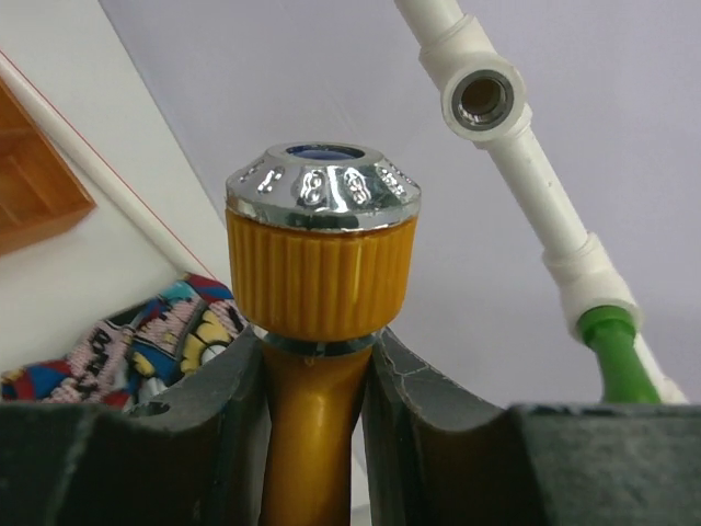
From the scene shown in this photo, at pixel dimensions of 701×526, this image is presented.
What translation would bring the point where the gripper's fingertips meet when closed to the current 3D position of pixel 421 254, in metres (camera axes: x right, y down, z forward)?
(0.104, -0.028, 0.494)

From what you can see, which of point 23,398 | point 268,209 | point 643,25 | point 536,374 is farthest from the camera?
point 536,374

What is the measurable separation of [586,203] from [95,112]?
24.02 inches

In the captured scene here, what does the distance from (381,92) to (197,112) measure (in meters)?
0.289

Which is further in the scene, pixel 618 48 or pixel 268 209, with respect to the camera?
pixel 618 48

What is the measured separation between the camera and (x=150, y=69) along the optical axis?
2.381 ft

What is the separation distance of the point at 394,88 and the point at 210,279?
1.107 feet

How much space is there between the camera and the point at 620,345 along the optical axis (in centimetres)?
24.9

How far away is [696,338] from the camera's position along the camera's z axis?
0.559 metres

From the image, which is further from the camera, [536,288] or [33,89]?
[536,288]

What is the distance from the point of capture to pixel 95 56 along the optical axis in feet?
2.085

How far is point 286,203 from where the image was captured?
0.084m

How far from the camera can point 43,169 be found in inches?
16.99

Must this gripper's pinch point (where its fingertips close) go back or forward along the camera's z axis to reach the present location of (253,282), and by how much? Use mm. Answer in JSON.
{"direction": "back", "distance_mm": 56}

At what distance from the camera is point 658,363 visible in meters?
0.576

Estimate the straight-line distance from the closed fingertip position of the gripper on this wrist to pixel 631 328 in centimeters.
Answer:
19.5

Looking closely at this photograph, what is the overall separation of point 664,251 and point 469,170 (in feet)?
0.776

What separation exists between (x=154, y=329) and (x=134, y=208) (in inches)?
6.50

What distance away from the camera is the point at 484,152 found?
0.596 meters

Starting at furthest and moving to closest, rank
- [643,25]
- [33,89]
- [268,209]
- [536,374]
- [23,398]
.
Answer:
[536,374]
[643,25]
[33,89]
[23,398]
[268,209]

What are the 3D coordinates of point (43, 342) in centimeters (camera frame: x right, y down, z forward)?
(-25.7, 6.6, 37.9)

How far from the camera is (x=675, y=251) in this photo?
55.2cm

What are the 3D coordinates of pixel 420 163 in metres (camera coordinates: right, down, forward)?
(0.089, -0.129, 0.623)

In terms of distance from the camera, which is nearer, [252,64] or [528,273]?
[528,273]

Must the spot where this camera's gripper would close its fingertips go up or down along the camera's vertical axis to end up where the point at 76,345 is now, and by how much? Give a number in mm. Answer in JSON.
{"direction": "down", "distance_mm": 55}

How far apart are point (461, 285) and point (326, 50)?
0.361 metres

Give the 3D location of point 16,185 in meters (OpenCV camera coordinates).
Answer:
(-0.314, -0.073, 0.425)
